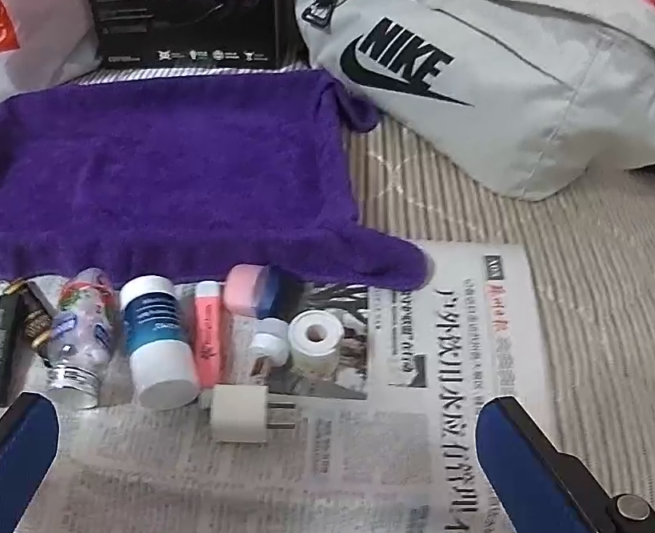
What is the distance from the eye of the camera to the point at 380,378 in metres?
0.29

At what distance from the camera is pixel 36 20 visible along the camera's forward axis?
1.304 ft

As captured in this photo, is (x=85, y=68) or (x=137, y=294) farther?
(x=85, y=68)

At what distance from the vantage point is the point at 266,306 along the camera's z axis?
0.970ft

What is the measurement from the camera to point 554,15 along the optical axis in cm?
29.2

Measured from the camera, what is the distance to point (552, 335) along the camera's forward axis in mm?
309

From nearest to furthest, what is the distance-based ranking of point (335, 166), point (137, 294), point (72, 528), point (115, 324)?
point (72, 528) → point (137, 294) → point (115, 324) → point (335, 166)

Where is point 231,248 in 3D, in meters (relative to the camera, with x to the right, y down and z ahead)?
(-0.060, -0.011, 0.306)

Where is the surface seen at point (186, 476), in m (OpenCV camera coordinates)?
(-0.072, 0.112, 0.237)

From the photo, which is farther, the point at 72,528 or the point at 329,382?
the point at 329,382

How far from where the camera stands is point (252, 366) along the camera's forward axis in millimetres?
287

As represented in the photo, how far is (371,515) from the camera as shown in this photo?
0.23 meters

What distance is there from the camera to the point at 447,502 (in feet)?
0.74

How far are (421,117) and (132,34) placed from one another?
330 mm

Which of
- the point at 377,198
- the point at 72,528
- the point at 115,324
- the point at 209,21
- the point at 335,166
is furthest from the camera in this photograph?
the point at 209,21

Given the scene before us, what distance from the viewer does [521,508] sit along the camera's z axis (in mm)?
85

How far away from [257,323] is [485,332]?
0.15 metres

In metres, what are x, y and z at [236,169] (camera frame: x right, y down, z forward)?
(-0.074, -0.080, 0.392)

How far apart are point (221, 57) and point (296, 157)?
18.8 cm

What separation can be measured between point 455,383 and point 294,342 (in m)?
0.10

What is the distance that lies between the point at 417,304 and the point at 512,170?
0.14 m

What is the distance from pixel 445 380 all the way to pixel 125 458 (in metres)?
0.19

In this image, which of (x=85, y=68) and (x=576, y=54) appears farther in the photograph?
(x=85, y=68)
